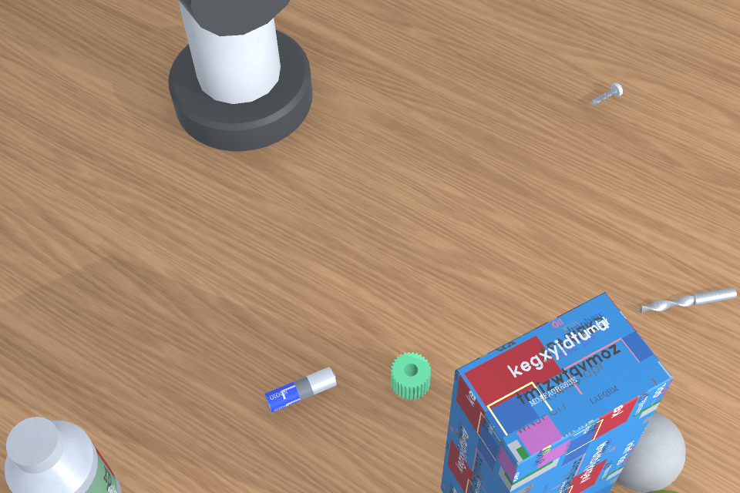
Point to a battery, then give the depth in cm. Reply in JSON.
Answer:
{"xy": [301, 389], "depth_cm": 69.5}

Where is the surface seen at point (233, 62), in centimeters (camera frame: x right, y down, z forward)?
(-10.6, -14.3, 77.0)

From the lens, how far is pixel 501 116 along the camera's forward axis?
84.2cm

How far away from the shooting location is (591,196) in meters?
0.796

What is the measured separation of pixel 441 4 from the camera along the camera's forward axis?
3.006ft

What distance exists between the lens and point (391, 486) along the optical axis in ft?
2.198

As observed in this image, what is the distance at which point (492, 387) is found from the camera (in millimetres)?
506

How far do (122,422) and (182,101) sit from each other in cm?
26.9

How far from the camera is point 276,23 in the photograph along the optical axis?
0.907 metres

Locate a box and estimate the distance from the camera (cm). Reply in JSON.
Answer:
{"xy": [553, 407], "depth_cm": 50.0}

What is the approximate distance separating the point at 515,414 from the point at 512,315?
24.5cm

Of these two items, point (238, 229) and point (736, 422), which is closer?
point (736, 422)

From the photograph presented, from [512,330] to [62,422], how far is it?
1.056ft

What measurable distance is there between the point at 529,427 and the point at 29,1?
67.0cm

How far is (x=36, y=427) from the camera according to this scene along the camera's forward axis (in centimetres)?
58.0

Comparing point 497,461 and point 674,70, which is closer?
point 497,461

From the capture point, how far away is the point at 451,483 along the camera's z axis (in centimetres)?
63.2

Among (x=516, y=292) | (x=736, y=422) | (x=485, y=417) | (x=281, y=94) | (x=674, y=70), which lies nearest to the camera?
(x=485, y=417)

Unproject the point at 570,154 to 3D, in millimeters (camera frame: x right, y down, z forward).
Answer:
(165, -76, 819)
